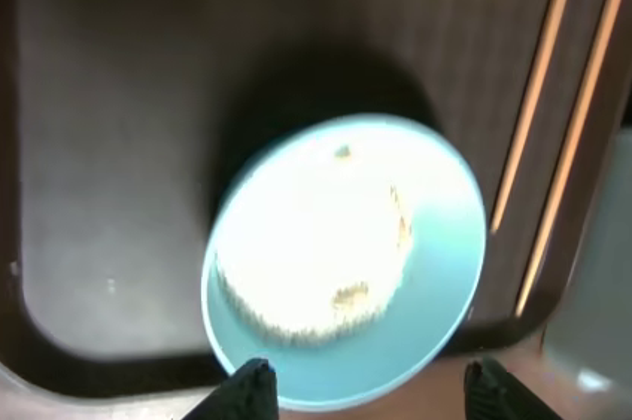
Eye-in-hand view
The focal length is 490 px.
**Question:** what sideways move puts the gripper in line with the light blue bowl seen at (342, 258)? (Unit: inches)
**Answer:** 0.4 inches left

**Question:** What up/down adjustment of the end effector, in its own frame, centers it on the dark brown serving tray seen at (67, 167)? (Unit: inches)
**Answer:** 0.4 inches up

**Question:** Side offset from my fingertips to the dark brown serving tray seen at (67, 167)?
a) 4.2 inches left
b) 4.2 inches right
**Answer:** a

**Question:** Advance the TCP 10 inches along its approach direction: would it remain short of the light blue bowl seen at (342, 258)?
a) No
b) Yes
**Answer:** a

**Question:** How far away from the viewer does the dark brown serving tray seen at (67, 167) sit?
a) 3.2 inches
b) 1.5 inches
c) 6.8 inches
**Answer:** c

